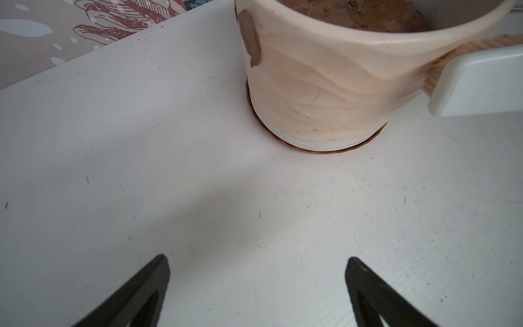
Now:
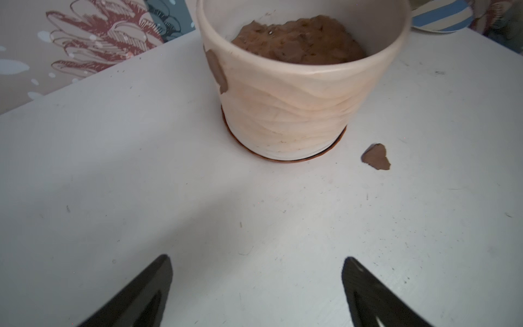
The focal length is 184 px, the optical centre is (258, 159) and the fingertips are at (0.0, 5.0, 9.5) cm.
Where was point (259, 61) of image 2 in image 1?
[309, 24]
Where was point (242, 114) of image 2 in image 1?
[273, 93]
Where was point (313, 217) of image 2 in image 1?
[340, 216]
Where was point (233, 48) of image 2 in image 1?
[275, 5]
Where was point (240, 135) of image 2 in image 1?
[266, 118]
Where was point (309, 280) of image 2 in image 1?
[330, 283]
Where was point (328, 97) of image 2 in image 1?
[390, 78]
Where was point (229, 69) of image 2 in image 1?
[266, 34]
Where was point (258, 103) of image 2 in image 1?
[297, 81]
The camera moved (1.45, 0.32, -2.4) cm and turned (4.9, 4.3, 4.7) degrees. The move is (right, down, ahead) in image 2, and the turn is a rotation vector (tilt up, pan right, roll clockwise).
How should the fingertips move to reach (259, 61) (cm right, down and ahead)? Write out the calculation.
Same point in image 1: (309, 24)
Lens distortion: small
Corrected for the turn = (309, 24) rotated by (-4.9, -4.3, -4.7) degrees = (282, 46)
Shift in x = 282 - 259 = 23 px
Pixels from centre = 282 - 258 = 24 px
Depth = (focal length * move right - pixels from centre * move ahead) / shift = (184 * 1.45 - 24 * (-2.4)) / 23 = (266.8 - (-57.6)) / 23 = 324.4 / 23 = 14.1 cm
Right of the camera: about 0.1 cm
Down from the camera: about -7.0 cm
Offset = (right, down, depth) - fingertips = (0.1, -7.0, 14.1) - (0.0, 5.0, 9.5) = (0.1, -12.0, 4.6) cm
Between the fingers? no
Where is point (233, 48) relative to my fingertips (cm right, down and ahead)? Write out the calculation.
Same point in image 1: (275, 5)
Lens distortion: small
Corrected for the turn = (275, 5) rotated by (-4.9, -4.3, -4.7) degrees = (249, 30)
Shift in y = 30 - 48 = -18 px
Pixels from centre = 30 - 159 = -129 px
Depth = (focal length * move down - pixels from centre * move ahead) / shift = (184 * 0.32 - (-129) * (-2.4)) / (-18) = (58.88 - 309.6) / (-18) = -250.72 / (-18) = 13.9 cm
Right of the camera: about -1.9 cm
Down from the camera: about -7.9 cm
Offset = (right, down, depth) - fingertips = (-1.9, -7.9, 13.9) - (0.0, 5.0, 9.5) = (-1.9, -12.9, 4.4) cm
Between the fingers? no
